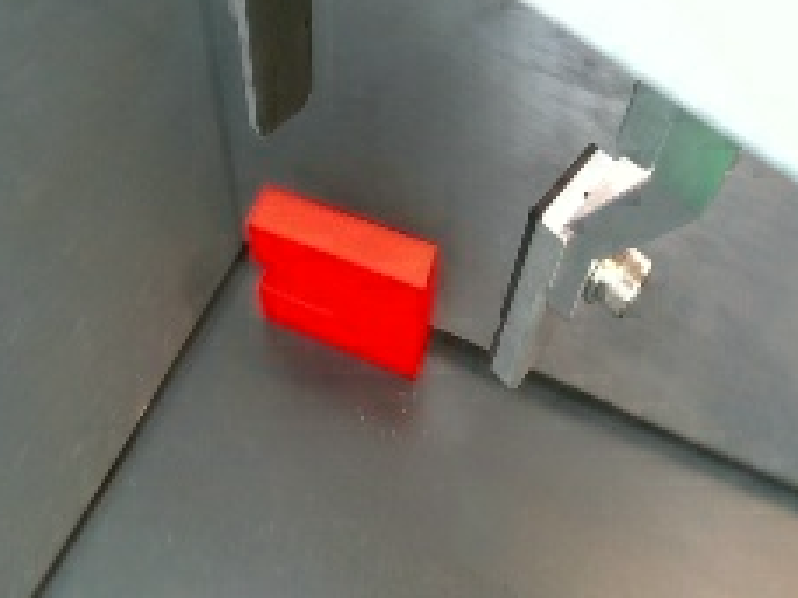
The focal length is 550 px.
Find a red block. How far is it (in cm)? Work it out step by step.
Location: (355, 285)
Opposite edges: (249, 248), (430, 313)
Size in pixels = sqrt((430 - 249)^2 + (313 - 248)^2) = 192 px
Real size: about 10.4 cm
Depth = focal length * real size / size in pixels = 550 * 10.4 / 192 = 29.8 cm
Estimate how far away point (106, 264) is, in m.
0.299
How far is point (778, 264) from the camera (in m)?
0.269
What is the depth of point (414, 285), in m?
0.273
